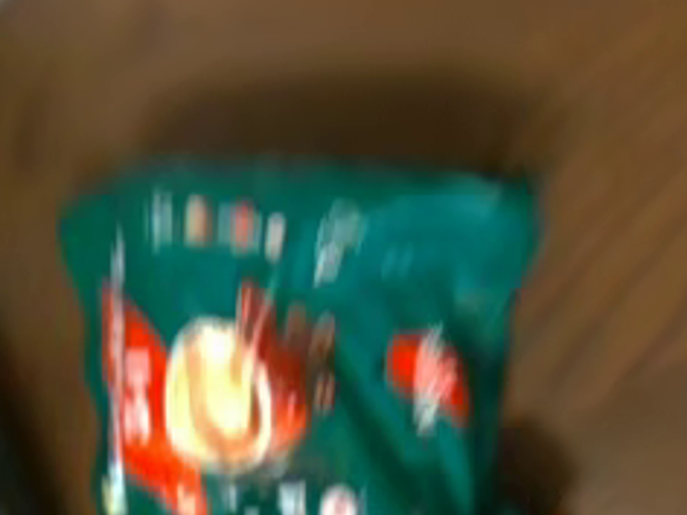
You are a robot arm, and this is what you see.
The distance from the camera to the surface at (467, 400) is 373 mm.
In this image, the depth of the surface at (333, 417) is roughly 364 mm.
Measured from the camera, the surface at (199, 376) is 378 mm away.
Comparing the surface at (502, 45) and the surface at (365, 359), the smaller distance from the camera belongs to the surface at (365, 359).
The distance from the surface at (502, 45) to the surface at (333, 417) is 182 mm.
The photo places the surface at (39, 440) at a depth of 491 mm.
